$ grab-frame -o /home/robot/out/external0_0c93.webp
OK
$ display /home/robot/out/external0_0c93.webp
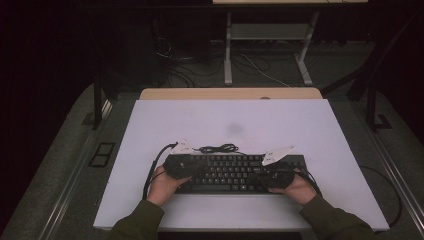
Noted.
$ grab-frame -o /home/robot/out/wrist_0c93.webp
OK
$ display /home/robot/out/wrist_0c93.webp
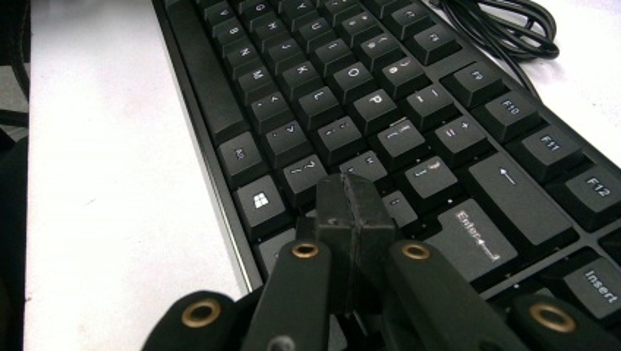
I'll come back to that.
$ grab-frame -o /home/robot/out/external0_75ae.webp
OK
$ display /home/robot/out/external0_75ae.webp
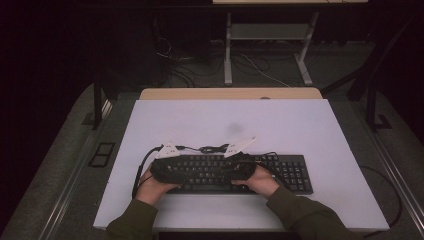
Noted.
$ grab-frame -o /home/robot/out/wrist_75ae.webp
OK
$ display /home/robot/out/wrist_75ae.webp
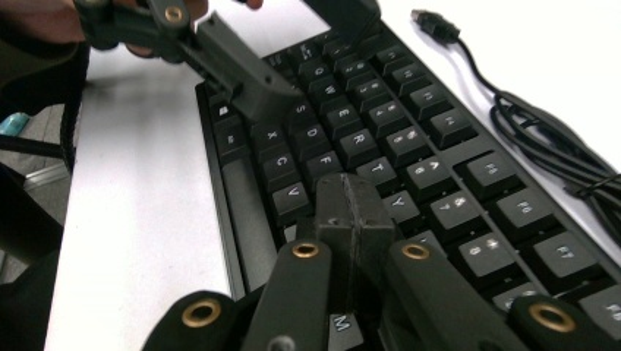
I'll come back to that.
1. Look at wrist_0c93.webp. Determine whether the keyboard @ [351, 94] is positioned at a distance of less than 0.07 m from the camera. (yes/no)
no
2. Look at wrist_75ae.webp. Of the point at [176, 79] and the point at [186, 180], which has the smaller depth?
the point at [186, 180]
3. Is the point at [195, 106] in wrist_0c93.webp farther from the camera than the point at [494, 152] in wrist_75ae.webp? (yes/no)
yes
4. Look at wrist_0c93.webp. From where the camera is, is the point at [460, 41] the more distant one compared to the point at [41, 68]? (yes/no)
no
